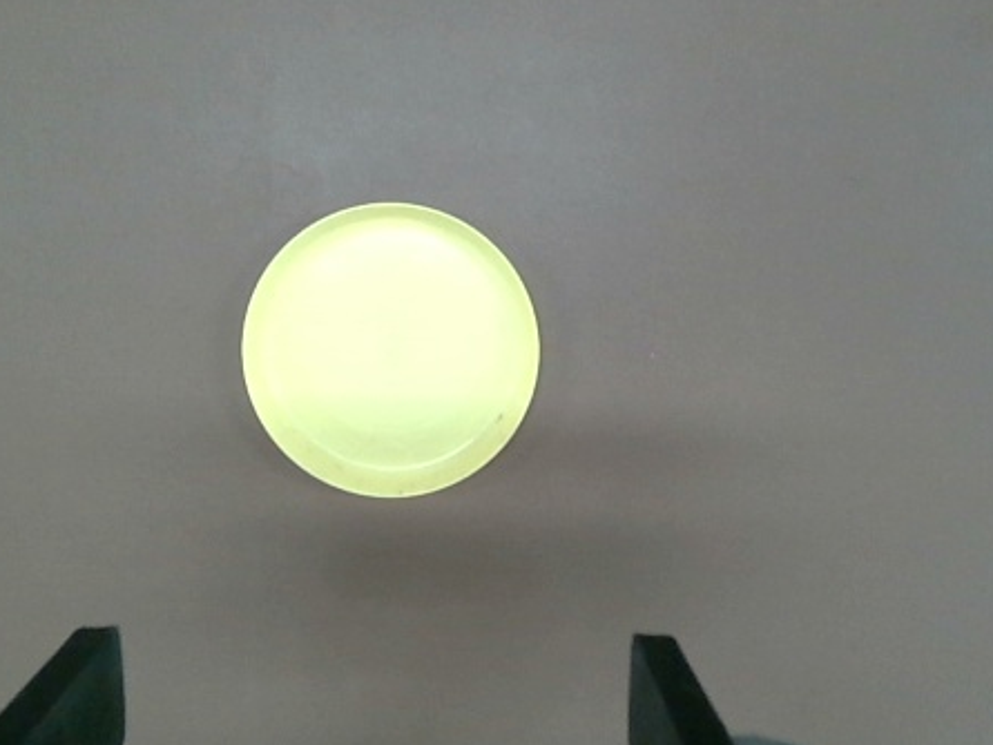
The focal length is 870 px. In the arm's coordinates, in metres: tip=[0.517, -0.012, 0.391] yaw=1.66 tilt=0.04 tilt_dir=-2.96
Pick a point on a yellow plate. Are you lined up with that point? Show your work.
Yellow plate: at (393, 349)
Spot straight below the gripper: (420, 385)
Gap right in the picture ≈ -0.017 m
Gap up in the picture ≈ 0.025 m
Picture right, in the arm's axes = (cos(yaw), sin(yaw)) = (cos(1.66), sin(1.66)) = (-0.089, 0.996)
Picture up, in the arm's axes = (-sin(yaw), cos(yaw)) = (-0.996, -0.089)
Move = gap right * picture right + gap up * picture up = -0.017 * (-0.089, 0.996) + 0.025 * (-0.996, -0.089) = (-0.023, -0.019) m
New position = tip + move = (0.517, -0.012) + (-0.023, -0.019) = (0.494, -0.031) m
Length of the move = sqrt((-0.023)^2 + (-0.019)^2) = 0.030 m
Lined up (within 0.02 m)? 0.030 >= 0.02, so no
